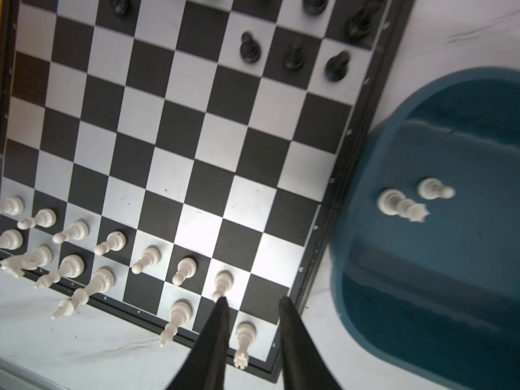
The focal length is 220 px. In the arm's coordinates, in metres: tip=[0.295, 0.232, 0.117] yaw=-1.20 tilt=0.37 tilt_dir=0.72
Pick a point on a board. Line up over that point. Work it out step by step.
Board: at (181, 141)
Where the gripper would land: (263, 236)
Offset right in the image: about -0.068 m
Offset up in the image: about 0.074 m
Image right, in the arm's axes = (cos(yaw), sin(yaw)) = (cos(-1.20), sin(-1.20)) = (0.362, -0.932)
Image up, in the arm's axes = (-sin(yaw), cos(yaw)) = (0.932, 0.362)
Move = offset right * image right + offset up * image up = -0.068 * (0.362, -0.932) + 0.074 * (0.932, 0.362) = (0.044, 0.090) m
New position = tip + move = (0.295, 0.232) + (0.044, 0.090) = (0.339, 0.322) m
Distance to move = sqrt(0.044^2 + 0.090^2) = 0.100 m
Lined up before moving (within 0.02 m)? 0.100 >= 0.02, so no
